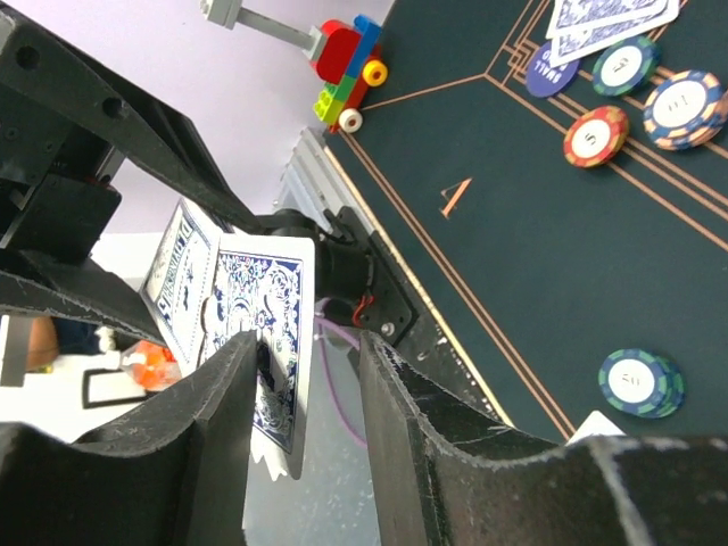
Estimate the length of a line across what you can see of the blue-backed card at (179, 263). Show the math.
Physical size ≈ 6.3 cm
Opposite edges: (167, 344), (190, 201)
Size in pixels = √((190 - 167)² + (344 - 201)²) = 145 px
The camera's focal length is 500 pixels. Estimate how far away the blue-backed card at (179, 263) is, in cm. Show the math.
Distance = focal length · physical size / size in pixels = 500 · 6.3 / 145 = 21.7 cm
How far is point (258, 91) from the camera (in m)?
0.698
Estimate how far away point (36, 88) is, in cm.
17.2
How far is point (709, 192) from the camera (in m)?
0.294
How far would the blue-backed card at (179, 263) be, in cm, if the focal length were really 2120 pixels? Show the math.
Distance = focal length · physical size / size in pixels = 2120 · 6.3 / 145 = 92.1 cm
